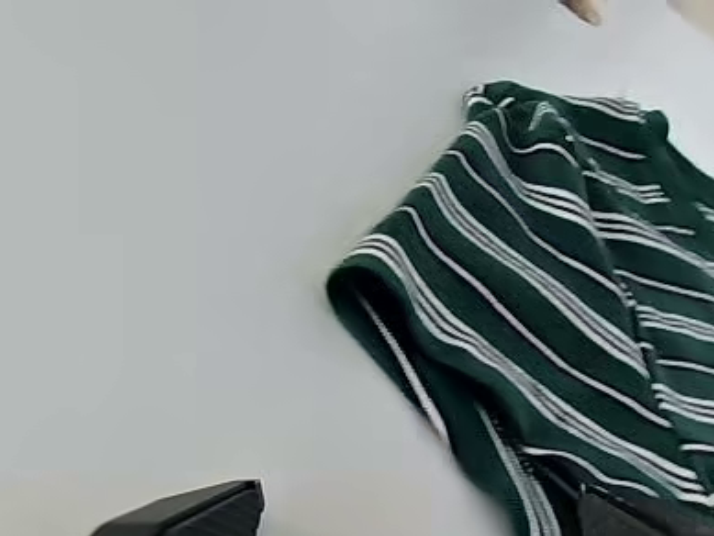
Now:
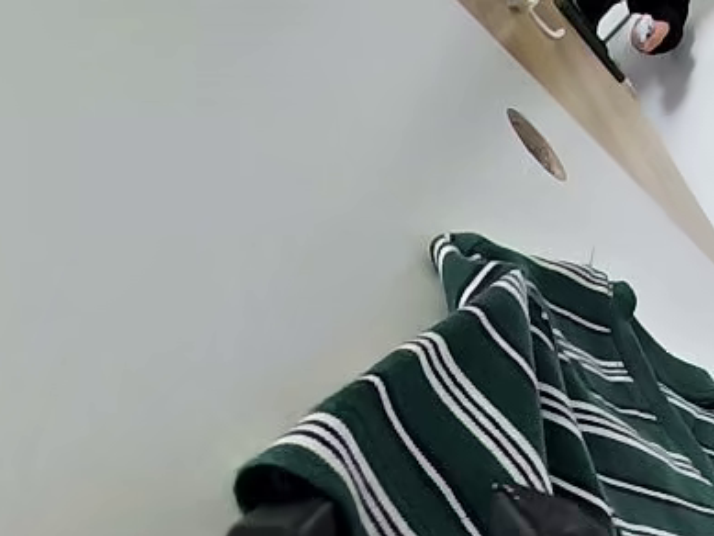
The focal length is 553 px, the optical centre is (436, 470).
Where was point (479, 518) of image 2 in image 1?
[527, 314]
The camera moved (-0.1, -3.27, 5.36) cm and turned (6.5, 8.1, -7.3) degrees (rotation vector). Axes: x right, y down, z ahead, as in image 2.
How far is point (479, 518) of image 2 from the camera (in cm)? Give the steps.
Match in image 1: (527, 314)
Lens distortion: small
Corrected for the turn = (527, 314) rotated by (-6.5, -8.1, 7.3) degrees = (461, 389)
Parallax in y = 389 - 518 = -129 px
Pixels from centre = 389 - 470 = -81 px
Depth = (focal length · move down - pixels from centre · move ahead) / parallax = (553 · (-3.27) - (-81) · 5.36) / (-129) = (-1808.31 - (-434.16)) / (-129) = -1374.15 / (-129) = 10.7 cm
